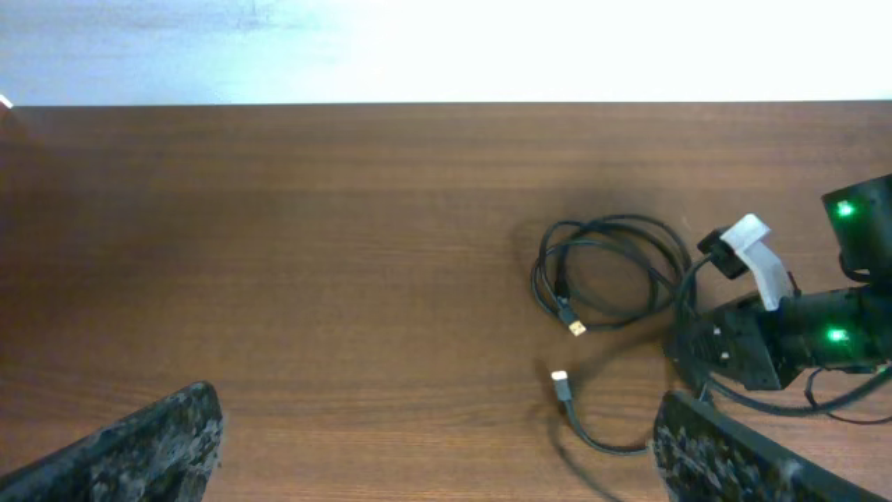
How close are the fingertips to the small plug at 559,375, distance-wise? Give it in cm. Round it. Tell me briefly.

Looks like 36 centimeters.

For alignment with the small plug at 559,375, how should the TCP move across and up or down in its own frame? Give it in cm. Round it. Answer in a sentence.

Go 11 centimeters to the right and 22 centimeters down.

